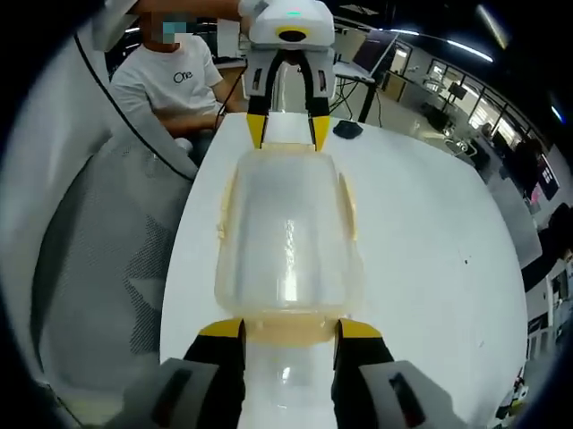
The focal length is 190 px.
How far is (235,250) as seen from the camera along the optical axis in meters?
0.199

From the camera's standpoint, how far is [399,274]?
0.261 meters

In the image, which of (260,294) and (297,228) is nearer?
(260,294)

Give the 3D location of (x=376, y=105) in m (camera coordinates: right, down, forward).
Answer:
(1.617, -2.223, 2.594)

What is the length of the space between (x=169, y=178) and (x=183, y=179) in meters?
0.037

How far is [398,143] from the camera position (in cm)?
49.1

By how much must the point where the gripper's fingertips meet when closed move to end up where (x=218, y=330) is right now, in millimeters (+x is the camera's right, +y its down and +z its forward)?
(-49, 0, -41)

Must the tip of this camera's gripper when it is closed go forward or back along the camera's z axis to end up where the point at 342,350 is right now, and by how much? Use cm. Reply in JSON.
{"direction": "back", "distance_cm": 5.6}

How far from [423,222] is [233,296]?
0.384 metres

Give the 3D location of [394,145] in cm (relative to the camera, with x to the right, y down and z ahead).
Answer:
(33.5, -26.0, 47.7)

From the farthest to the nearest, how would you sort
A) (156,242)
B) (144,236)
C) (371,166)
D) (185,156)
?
(371,166) → (185,156) → (156,242) → (144,236)

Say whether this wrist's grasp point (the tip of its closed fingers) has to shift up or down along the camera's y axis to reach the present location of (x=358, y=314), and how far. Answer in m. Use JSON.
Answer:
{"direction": "down", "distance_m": 0.063}

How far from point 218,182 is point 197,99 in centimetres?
59.2

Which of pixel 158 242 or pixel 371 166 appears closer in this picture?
pixel 158 242

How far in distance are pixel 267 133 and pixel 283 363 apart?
0.470 meters

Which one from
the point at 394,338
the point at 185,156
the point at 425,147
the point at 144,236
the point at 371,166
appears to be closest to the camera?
the point at 394,338

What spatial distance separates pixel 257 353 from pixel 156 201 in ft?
0.929

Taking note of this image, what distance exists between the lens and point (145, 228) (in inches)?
9.41

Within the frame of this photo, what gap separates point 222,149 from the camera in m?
0.381

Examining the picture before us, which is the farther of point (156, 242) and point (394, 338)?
point (156, 242)

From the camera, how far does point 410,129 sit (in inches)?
91.77

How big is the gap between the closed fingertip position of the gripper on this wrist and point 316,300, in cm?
5.1

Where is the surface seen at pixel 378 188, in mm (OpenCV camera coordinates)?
(192, -85, 358)

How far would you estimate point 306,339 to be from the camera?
0.359ft

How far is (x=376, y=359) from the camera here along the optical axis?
59 mm

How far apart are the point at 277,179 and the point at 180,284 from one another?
200mm

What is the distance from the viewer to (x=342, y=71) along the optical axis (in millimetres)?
479
